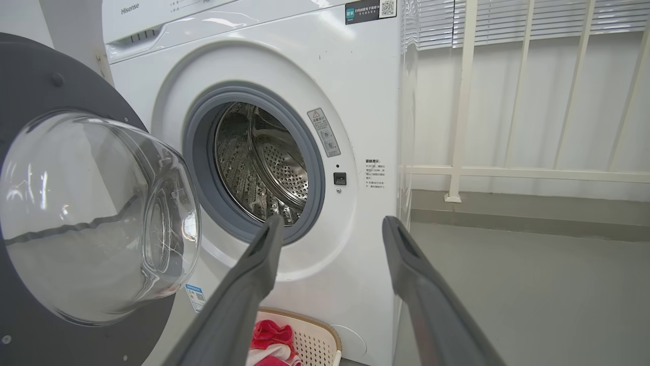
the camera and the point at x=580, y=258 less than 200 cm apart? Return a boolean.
true
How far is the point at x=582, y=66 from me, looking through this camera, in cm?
It's 90.1 cm away.
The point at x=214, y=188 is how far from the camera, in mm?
It's about 607 mm away.
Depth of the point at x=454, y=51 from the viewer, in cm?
Looks like 115.0 cm.
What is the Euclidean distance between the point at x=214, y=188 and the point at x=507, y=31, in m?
Roughly 1.314 m.
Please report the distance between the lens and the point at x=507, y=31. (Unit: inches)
Looks like 40.0 in.
